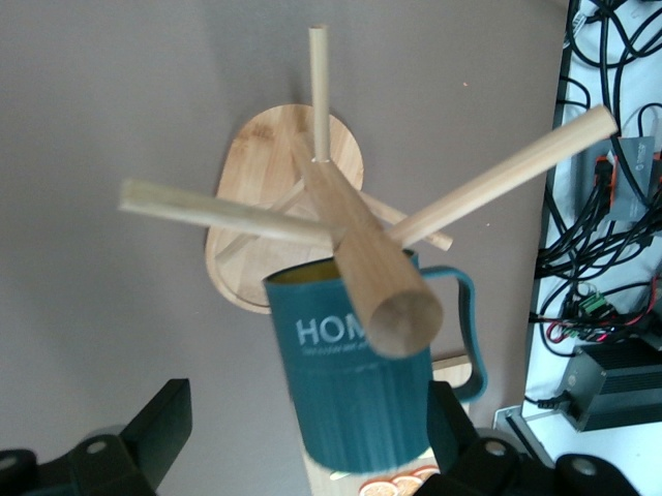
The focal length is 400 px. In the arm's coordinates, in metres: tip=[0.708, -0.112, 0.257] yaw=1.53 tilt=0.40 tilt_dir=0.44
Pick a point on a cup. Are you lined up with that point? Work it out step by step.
Cup: pixel (357, 392)
Going straight down, the gripper lands at: (302, 366)
Offset right in the image ≈ 0.022 m
Offset up in the image ≈ -0.008 m
Image right, in the arm's axes = (cos(yaw), sin(yaw)) = (cos(1.53), sin(1.53)) = (0.041, 0.999)
Image up, in the arm's axes = (-sin(yaw), cos(yaw)) = (-0.999, 0.041)
Move = offset right × image right + offset up × image up = 0.022 × (0.041, 0.999) + (-0.008) × (-0.999, 0.041) = (0.009, 0.022) m
New position = tip + move = (0.708, -0.112) + (0.009, 0.022) = (0.717, -0.090) m
Distance to move = √(0.009² + 0.022²) = 0.024 m
Lined up (within 0.02 m)? 0.024 ≥ 0.02, so no
